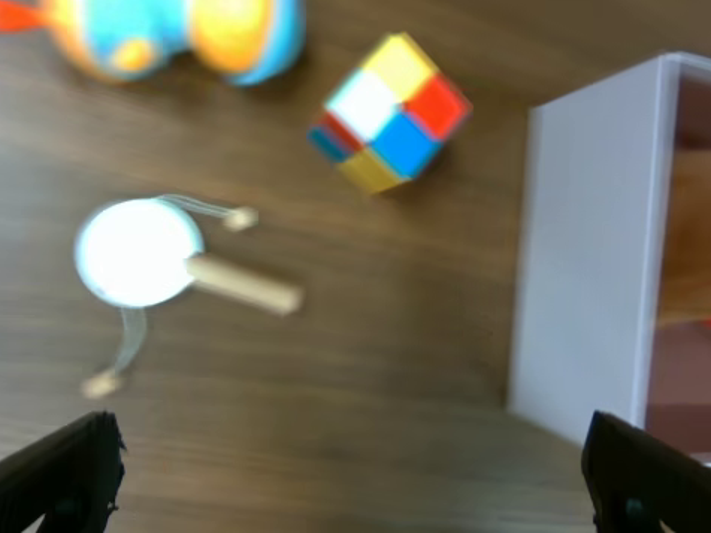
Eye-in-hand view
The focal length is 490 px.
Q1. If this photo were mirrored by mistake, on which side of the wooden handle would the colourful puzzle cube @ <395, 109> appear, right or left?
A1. left

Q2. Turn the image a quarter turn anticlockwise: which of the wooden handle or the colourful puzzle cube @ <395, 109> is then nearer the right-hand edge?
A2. the wooden handle

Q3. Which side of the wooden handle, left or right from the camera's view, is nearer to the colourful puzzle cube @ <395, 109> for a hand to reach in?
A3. right

